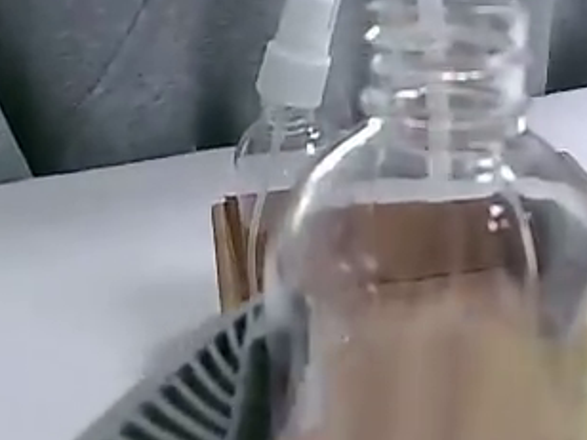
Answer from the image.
Question: Could you estimate how far the capped bottle near (290, 79) is from the camera, in metres? Round it.
Answer: 0.28 m

Question: I want to know how far the capped bottle near (290, 79) is from the surface at (340, 48). In metres, please. Round it.
Answer: 0.20 m

Question: depth check: the surface at (107, 132) vs the surface at (162, 305), which is farther
Answer: The surface at (107, 132)

Question: Now determine: the surface at (56, 25) or the surface at (387, 220), which is farther from the camera?
Answer: The surface at (56, 25)

